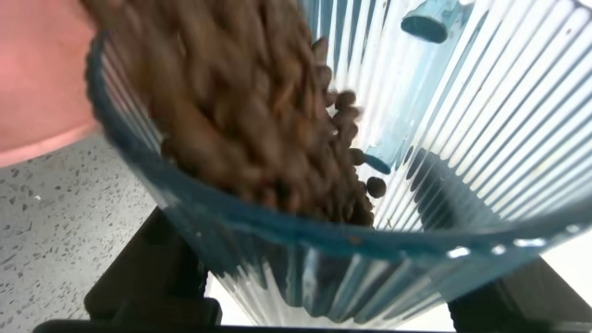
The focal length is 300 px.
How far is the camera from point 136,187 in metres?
0.213

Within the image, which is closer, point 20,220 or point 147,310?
point 147,310

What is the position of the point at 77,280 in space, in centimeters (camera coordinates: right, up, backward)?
(-13.9, -7.1, -19.0)

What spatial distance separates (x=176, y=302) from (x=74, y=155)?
130 mm

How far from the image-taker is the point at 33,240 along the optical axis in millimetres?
149

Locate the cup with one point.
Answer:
(444, 185)

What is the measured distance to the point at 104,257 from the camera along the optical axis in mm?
208

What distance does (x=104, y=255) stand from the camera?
0.208 m

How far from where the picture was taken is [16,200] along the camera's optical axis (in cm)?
13.2

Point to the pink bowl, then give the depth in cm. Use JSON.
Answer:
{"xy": [37, 83], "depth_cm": 6.7}

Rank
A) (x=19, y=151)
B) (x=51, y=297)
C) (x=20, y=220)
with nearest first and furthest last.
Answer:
(x=19, y=151)
(x=20, y=220)
(x=51, y=297)

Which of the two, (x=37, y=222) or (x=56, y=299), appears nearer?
(x=37, y=222)

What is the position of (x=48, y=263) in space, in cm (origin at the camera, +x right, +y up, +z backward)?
(-13.4, -5.1, -16.2)

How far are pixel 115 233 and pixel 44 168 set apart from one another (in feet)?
0.274

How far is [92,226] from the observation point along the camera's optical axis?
7.25 inches

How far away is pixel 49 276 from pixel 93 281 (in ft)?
0.143

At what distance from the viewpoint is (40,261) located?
0.516ft

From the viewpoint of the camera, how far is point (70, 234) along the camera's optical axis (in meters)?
0.170
